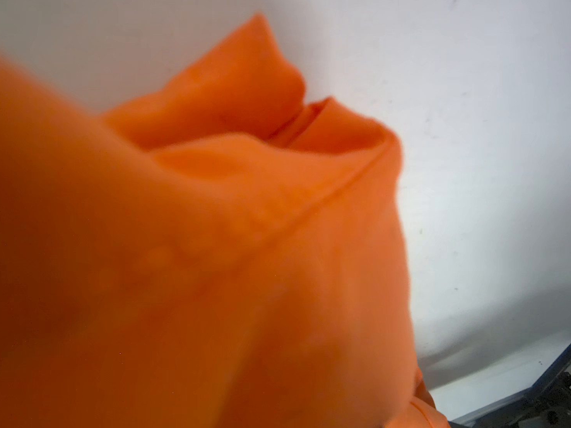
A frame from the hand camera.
Is point <560, 111> further away from the camera than point <459, 57>? Return a boolean. -> True
Estimate how far point <348, 420> lies from point <513, 301> in the physical scene. Tell me briefly. -> Roughly 167 mm in a straight line.
closer to camera: point <566, 409> or point <541, 174>? Tell me briefly. -> Point <541, 174> is in front.
What's the depth of point <442, 291> in this frame? Tell me briefly. -> About 139 mm.
